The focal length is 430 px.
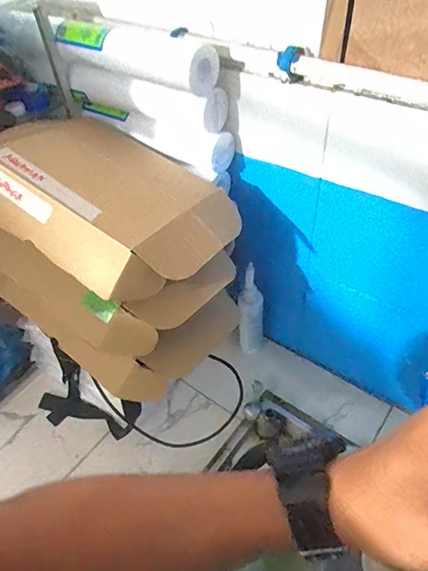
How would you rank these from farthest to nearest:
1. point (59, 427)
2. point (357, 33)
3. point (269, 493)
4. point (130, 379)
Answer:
point (59, 427) → point (130, 379) → point (357, 33) → point (269, 493)

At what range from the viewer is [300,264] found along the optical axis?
0.760 m

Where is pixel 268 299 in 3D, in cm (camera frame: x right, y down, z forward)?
(10.7, 2.7, 84.4)

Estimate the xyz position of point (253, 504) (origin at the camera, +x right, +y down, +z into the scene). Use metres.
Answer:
(0.023, 0.128, 0.250)

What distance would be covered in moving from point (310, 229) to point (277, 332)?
262 mm

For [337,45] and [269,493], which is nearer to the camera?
[269,493]

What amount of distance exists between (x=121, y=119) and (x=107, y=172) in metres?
0.148

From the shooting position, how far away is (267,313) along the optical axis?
861 millimetres

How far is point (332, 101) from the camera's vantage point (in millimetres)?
545

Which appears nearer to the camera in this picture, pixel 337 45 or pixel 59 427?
pixel 337 45

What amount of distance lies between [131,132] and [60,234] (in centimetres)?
25.0

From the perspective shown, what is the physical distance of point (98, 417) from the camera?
2.853 feet

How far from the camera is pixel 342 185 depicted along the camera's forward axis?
0.624 meters

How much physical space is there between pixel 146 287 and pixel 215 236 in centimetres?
11.9

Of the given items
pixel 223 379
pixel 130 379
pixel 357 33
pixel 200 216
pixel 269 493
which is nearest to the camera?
pixel 269 493

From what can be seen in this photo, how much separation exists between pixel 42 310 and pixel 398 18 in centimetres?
59.9

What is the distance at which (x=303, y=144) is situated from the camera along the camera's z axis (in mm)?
607

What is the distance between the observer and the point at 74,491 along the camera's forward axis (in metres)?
0.288

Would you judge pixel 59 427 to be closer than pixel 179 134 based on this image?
No

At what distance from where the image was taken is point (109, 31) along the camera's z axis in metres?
0.618

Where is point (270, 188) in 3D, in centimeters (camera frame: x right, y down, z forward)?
(9.2, -15.8, 69.7)

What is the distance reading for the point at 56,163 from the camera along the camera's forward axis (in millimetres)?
643

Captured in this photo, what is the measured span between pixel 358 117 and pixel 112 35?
373 millimetres
